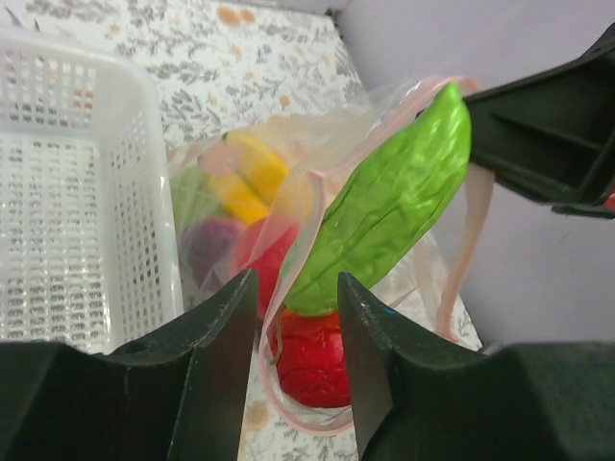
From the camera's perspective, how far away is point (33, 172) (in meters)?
0.373

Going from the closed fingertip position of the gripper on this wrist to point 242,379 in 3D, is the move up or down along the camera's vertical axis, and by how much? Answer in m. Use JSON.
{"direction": "down", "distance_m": 0.027}

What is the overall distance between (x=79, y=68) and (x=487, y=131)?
1.158 ft

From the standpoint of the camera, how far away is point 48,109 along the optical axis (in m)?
0.369

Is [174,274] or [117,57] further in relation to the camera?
[117,57]

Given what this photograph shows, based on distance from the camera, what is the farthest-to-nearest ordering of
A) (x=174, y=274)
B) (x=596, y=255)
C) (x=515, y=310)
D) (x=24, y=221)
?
(x=515, y=310)
(x=596, y=255)
(x=24, y=221)
(x=174, y=274)

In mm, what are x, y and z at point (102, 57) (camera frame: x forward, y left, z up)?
(346, 183, 164)

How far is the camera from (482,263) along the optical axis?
68.3 centimetres

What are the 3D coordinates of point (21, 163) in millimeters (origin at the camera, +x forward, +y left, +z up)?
(370, 277, 70)

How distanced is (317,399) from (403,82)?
680mm

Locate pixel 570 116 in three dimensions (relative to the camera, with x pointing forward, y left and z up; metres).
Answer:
(0.172, -0.125, 0.054)

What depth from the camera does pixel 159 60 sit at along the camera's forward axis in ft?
1.661

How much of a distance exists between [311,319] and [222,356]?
0.394 feet

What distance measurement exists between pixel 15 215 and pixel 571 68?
43.7 cm

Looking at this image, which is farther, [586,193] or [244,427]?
[244,427]

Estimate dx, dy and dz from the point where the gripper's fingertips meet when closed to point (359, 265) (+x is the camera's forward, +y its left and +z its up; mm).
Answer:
(21, -28, 4)

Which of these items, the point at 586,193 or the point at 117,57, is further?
the point at 117,57

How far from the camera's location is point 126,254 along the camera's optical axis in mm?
369

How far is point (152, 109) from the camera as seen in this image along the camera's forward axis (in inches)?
14.08

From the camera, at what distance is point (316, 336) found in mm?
198

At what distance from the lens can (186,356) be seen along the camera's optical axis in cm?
6.7

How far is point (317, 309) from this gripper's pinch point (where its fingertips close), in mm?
49

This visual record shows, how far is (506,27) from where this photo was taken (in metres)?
0.576

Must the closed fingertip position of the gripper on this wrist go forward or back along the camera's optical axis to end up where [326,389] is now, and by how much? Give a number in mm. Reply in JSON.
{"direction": "forward", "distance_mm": 42}

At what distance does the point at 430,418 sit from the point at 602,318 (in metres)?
0.683

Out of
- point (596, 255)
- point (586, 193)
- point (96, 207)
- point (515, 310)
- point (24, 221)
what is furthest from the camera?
point (515, 310)

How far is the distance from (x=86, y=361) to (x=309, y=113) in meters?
0.631
